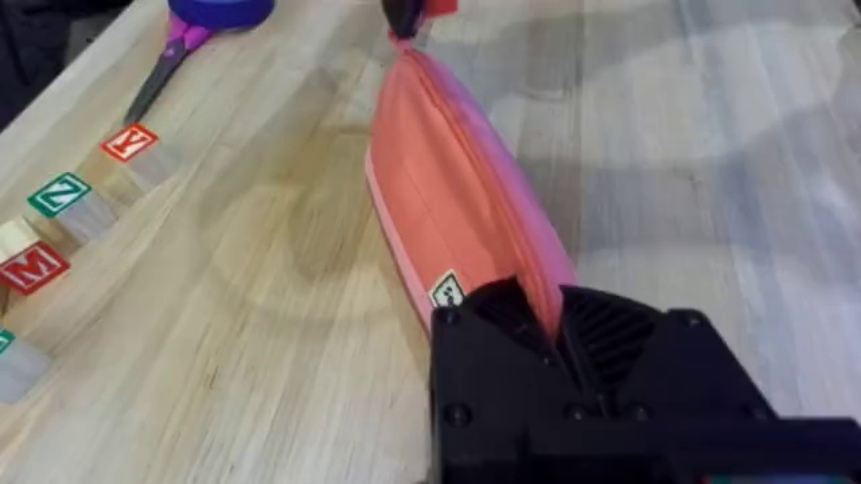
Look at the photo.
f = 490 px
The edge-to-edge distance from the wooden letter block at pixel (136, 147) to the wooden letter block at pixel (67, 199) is 2.5 cm.
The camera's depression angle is 55°.
